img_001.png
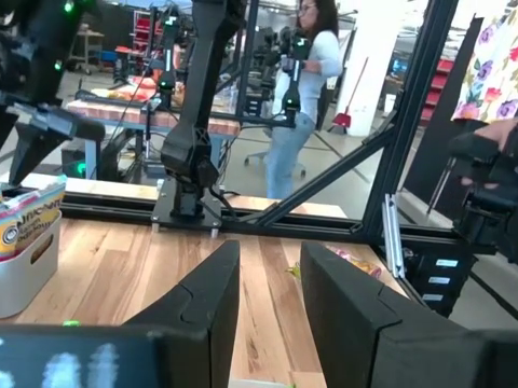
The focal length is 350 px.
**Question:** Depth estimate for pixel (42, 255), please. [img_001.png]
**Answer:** around 425 mm

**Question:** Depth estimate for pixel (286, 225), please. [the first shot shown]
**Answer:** around 686 mm

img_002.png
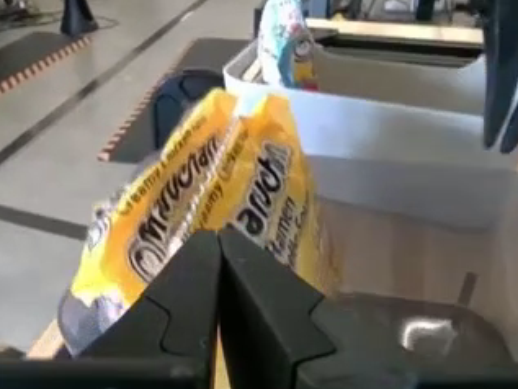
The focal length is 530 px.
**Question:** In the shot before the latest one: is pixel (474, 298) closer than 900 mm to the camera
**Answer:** nope

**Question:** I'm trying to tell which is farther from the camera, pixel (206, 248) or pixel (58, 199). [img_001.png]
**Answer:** pixel (206, 248)

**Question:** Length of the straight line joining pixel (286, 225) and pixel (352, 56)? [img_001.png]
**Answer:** around 5274 mm

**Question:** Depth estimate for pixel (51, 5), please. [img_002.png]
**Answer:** around 3574 mm

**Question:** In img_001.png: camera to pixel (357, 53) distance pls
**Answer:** around 5305 mm

